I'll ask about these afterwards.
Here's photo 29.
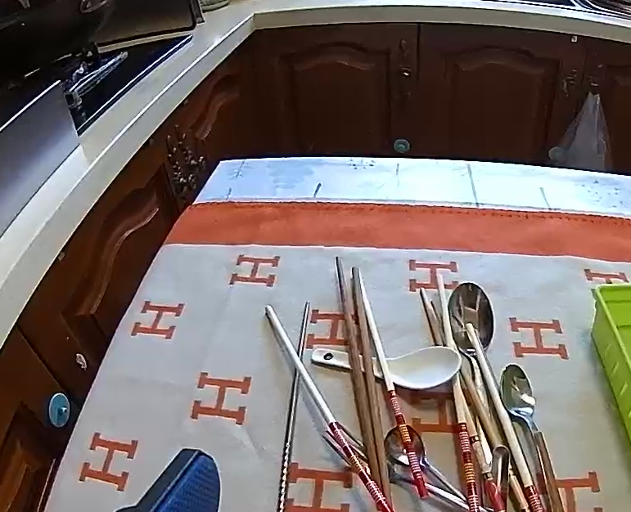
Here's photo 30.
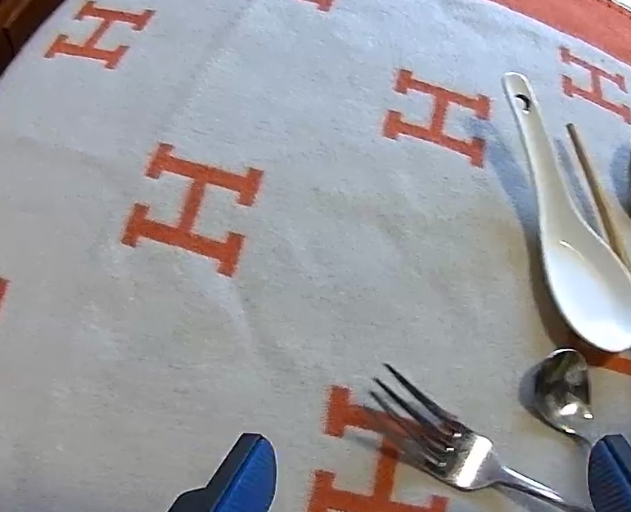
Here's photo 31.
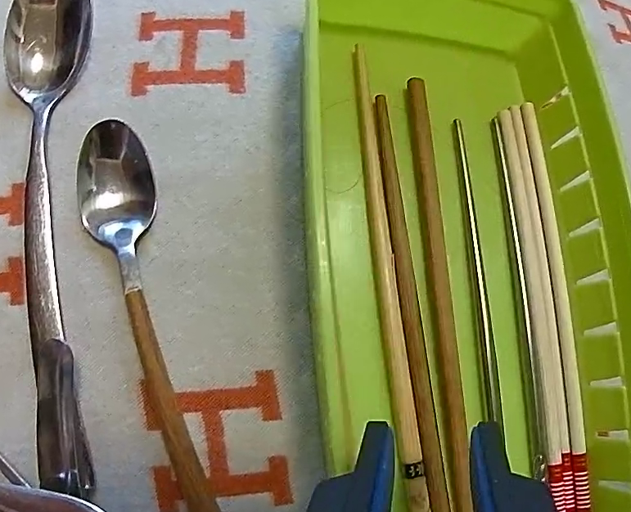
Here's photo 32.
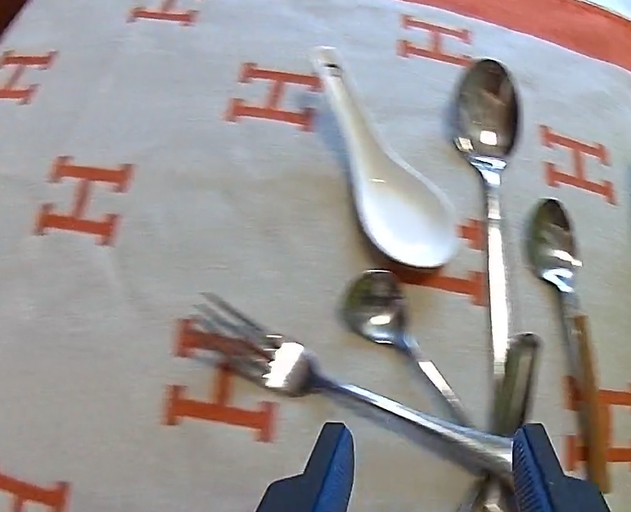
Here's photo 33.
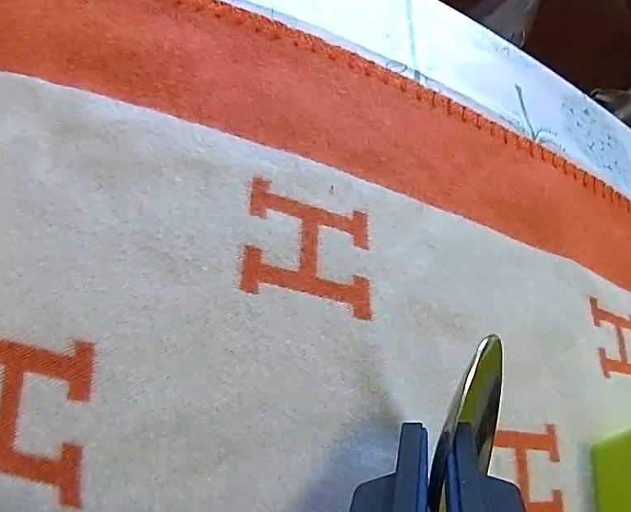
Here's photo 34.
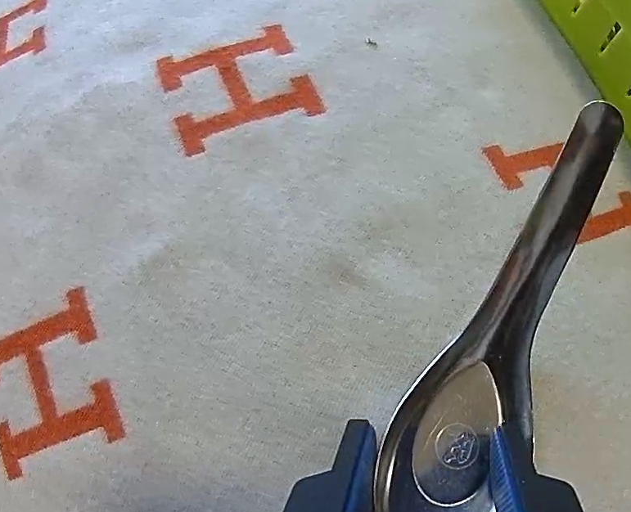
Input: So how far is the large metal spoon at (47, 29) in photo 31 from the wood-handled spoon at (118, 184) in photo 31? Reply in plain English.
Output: Around 3.0 inches.
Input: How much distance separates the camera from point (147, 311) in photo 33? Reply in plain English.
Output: Looks like 5.5 inches.
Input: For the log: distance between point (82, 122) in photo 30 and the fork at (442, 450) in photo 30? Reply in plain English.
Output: Around 7.6 inches, point to point.
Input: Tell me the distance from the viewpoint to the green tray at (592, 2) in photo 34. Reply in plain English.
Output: The camera is 5.3 inches from the green tray at (592, 2) in photo 34.
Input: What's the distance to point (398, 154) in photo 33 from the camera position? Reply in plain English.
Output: Approximately 8.3 inches.
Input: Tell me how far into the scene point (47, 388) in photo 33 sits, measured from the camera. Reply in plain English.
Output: About 4.6 inches.
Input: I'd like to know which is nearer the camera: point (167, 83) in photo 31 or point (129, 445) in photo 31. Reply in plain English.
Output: Point (129, 445) in photo 31 is closest.
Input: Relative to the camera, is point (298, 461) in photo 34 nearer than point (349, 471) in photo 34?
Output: no
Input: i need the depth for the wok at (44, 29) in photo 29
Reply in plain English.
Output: About 24.8 inches.
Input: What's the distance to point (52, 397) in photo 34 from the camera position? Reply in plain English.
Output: Close to 4.8 inches.
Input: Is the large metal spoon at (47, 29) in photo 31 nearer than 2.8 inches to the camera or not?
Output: no
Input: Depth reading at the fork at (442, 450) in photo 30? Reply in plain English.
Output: Around 6.0 inches.
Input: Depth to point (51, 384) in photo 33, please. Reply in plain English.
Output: 4.7 inches.
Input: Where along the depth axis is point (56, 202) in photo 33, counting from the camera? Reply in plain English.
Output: It's roughly 5.6 inches from the lens.
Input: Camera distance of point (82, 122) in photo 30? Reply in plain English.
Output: It's about 7.7 inches away.
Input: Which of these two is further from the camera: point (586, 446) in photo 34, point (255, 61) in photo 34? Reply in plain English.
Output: I'd go with point (255, 61) in photo 34.
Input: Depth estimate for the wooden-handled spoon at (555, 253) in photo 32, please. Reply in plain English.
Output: The camera is 8.7 inches from the wooden-handled spoon at (555, 253) in photo 32.
